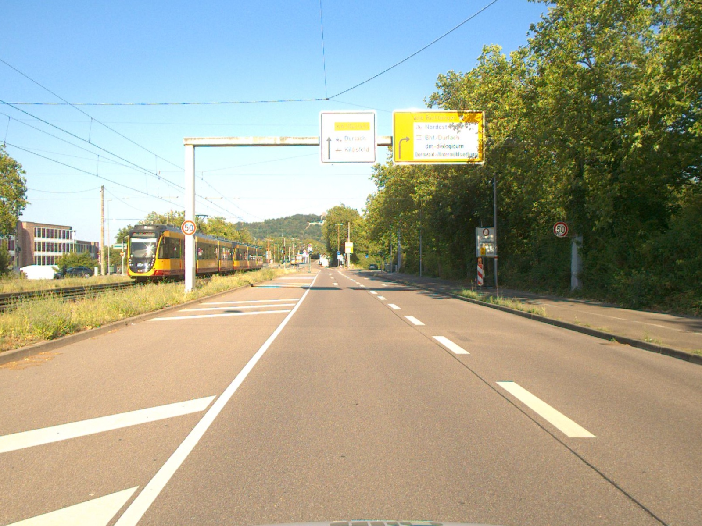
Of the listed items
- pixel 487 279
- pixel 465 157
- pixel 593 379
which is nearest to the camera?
pixel 593 379

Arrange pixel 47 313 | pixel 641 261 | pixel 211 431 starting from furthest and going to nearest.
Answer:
pixel 641 261 → pixel 47 313 → pixel 211 431

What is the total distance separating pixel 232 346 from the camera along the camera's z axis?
12.7m

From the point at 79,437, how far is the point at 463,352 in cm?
738

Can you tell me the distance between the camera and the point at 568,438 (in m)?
6.18

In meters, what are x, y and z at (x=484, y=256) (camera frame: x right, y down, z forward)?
(8.79, -0.44, 46.65)

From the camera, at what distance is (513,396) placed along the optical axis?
26.9ft

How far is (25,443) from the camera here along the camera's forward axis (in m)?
5.83

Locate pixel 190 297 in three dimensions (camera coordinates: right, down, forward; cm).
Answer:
(-553, 112, 2433)

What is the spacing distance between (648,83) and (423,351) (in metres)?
8.97

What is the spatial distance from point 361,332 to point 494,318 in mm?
5842

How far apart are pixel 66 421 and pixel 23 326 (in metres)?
6.61

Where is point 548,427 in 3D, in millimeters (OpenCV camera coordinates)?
(1857, 1473, 6664)

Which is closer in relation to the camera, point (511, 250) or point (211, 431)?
point (211, 431)

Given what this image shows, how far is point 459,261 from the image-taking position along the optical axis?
5419 centimetres

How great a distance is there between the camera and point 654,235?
2636 centimetres

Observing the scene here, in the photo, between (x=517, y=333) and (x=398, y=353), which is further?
(x=517, y=333)

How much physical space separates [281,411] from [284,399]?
0.60 m

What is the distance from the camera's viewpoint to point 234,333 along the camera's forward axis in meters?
15.0

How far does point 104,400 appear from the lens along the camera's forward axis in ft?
25.1

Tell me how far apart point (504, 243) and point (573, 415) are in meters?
36.9

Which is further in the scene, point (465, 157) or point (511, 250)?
point (511, 250)

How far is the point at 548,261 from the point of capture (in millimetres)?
32076
